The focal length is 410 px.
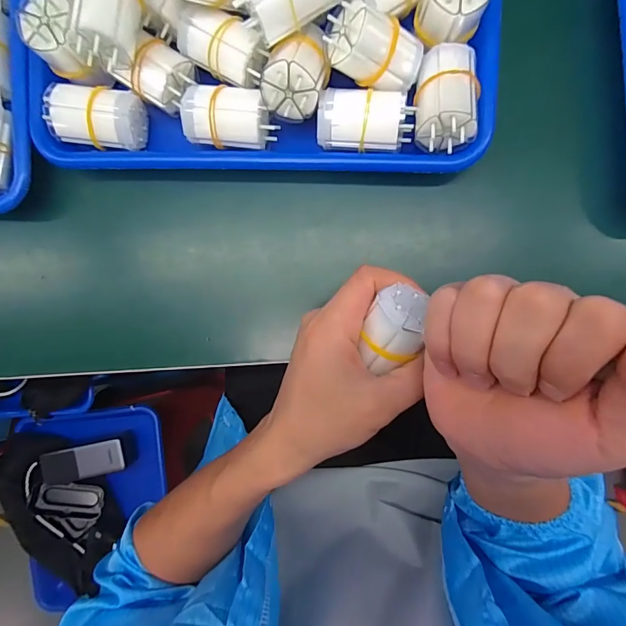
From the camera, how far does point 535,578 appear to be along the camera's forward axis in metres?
0.288

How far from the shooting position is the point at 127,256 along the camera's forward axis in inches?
13.29

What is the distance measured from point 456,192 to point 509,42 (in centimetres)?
11.6

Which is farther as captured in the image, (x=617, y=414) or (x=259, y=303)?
(x=259, y=303)

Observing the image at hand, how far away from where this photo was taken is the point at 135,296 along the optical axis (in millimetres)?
339

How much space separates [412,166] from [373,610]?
1.064 ft

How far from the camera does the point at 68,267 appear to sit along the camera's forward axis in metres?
0.342

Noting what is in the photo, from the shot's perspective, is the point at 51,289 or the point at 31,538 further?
the point at 31,538

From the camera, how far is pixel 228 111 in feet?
0.918

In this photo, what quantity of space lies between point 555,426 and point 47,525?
0.793 meters

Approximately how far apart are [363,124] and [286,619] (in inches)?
14.19

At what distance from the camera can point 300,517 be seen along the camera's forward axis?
0.420 metres

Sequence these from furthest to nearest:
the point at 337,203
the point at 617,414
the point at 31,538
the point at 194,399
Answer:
1. the point at 194,399
2. the point at 31,538
3. the point at 337,203
4. the point at 617,414

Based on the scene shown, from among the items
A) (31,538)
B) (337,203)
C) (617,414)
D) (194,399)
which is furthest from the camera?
(194,399)

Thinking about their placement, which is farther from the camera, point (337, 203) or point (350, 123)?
point (337, 203)

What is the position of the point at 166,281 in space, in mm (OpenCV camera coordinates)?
(-121, -26, 338)

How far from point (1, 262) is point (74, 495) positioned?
1.620 ft

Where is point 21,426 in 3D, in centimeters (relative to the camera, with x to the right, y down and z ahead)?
(-48.3, 18.8, 67.4)

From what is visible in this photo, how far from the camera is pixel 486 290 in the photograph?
17.0 centimetres

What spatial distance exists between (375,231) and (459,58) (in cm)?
12.1

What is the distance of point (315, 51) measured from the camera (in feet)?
0.894

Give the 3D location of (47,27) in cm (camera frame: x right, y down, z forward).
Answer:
(-16.9, -18.2, 26.7)

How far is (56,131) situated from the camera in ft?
0.977
